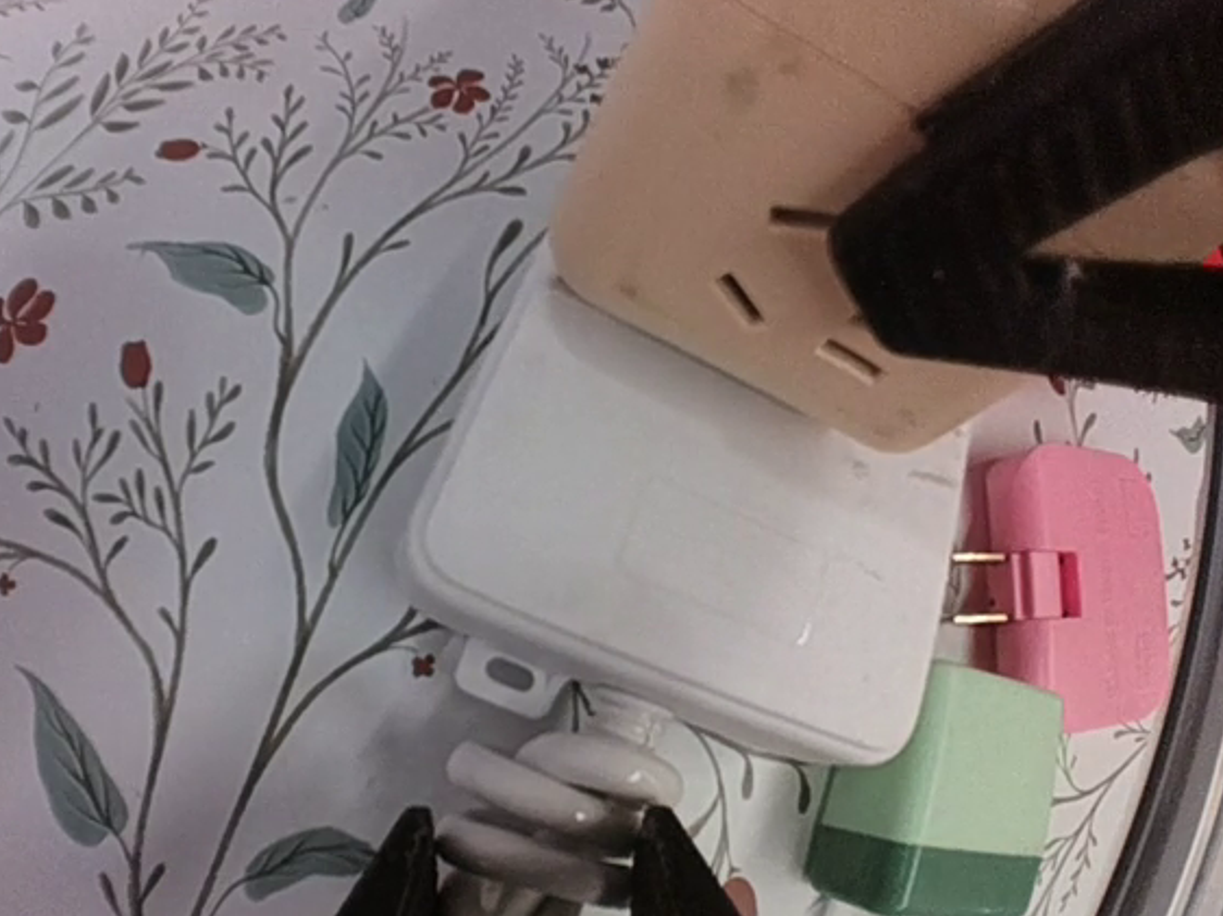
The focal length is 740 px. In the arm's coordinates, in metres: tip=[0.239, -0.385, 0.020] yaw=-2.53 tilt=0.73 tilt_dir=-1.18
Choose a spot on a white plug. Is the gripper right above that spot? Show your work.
White plug: at (651, 531)
Spot straight below the gripper: (537, 845)
Gap right in the image ~ 0.013 m
Gap up in the image ~ 0.042 m
Image right, in the arm's axes = (cos(yaw), sin(yaw)) = (cos(-2.53), sin(-2.53)) = (-0.819, -0.574)
Image up, in the arm's axes = (-sin(yaw), cos(yaw)) = (0.574, -0.819)
Move = gap right * image right + gap up * image up = 0.013 * (-0.819, -0.574) + 0.042 * (0.574, -0.819) = (0.013, -0.042) m
Goal = tip + move = (0.239, -0.385) + (0.013, -0.042) = (0.252, -0.427) m
Length of the move = sqrt(0.013**2 + (-0.042)**2) = 0.044 m
Lined up (within 0.02 m)? 0.044 >= 0.02, so no
